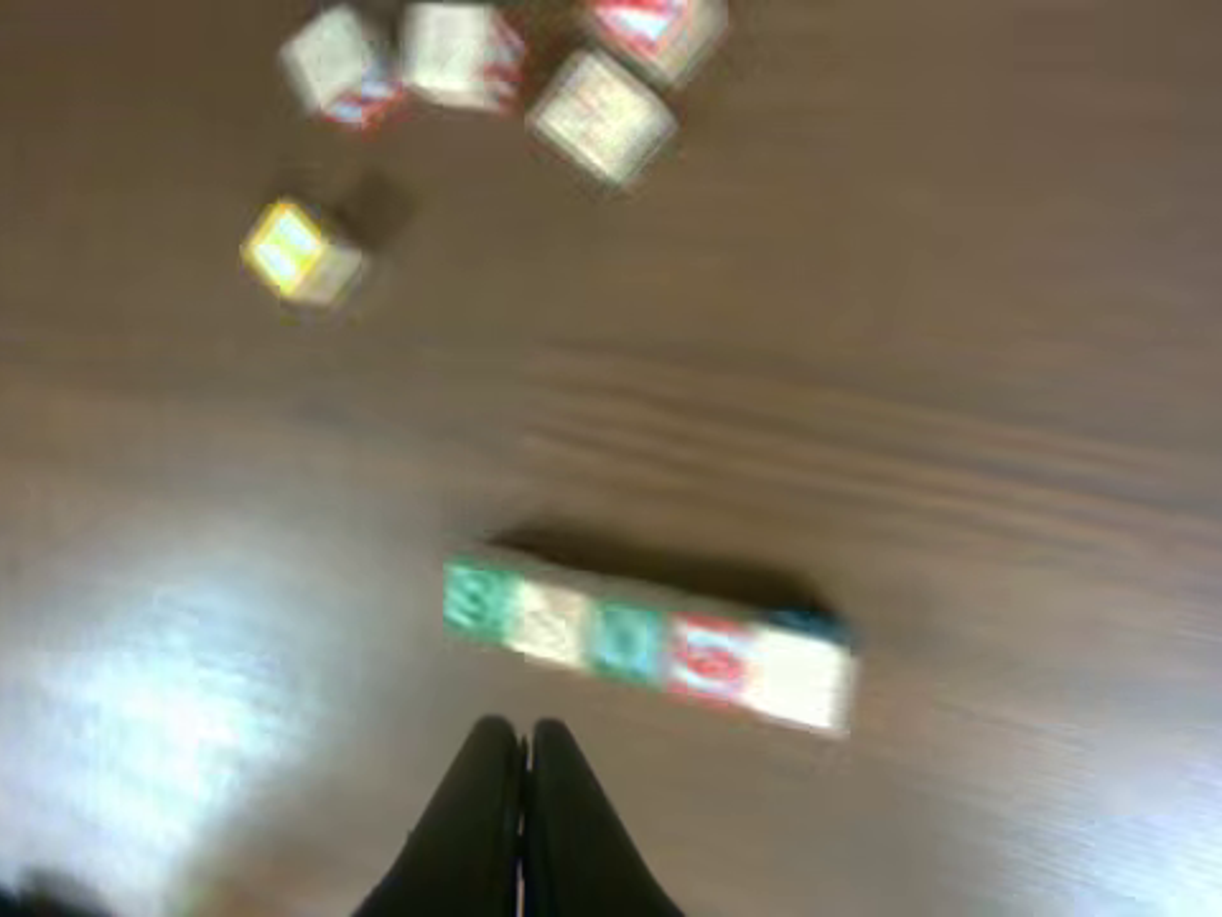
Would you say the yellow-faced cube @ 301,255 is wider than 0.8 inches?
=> Yep.
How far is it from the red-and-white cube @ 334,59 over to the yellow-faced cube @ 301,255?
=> 3.1 inches.
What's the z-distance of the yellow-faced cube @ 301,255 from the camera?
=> 13.5 inches.
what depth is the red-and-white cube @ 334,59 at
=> 13.1 inches.
